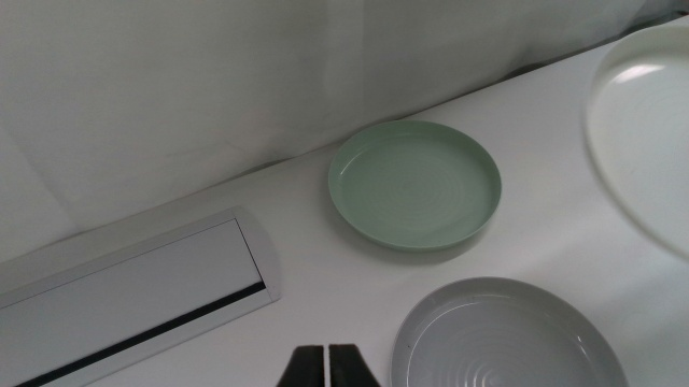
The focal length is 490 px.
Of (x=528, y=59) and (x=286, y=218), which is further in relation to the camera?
(x=528, y=59)

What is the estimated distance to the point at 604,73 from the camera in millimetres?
354

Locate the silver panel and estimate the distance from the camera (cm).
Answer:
(130, 306), 47.7 cm

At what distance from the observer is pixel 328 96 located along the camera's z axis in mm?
525

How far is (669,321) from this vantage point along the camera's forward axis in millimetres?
429

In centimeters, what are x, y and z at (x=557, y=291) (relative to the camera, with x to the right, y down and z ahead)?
(19.2, 8.9, 45.2)

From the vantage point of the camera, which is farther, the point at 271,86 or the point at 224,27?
the point at 271,86

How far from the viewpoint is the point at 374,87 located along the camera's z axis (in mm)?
552

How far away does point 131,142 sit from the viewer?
0.44 metres

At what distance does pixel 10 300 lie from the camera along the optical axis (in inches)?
19.17

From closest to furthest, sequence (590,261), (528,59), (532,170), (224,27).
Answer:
(224,27), (590,261), (532,170), (528,59)

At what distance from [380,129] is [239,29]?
222mm

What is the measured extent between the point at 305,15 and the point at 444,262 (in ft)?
0.88

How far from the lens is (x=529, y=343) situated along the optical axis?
0.43 meters

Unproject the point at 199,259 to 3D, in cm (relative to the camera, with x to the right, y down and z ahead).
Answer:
(-15.6, 6.6, 50.9)

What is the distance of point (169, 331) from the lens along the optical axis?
1.498ft

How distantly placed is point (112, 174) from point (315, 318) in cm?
23.2

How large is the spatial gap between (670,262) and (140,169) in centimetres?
50.9
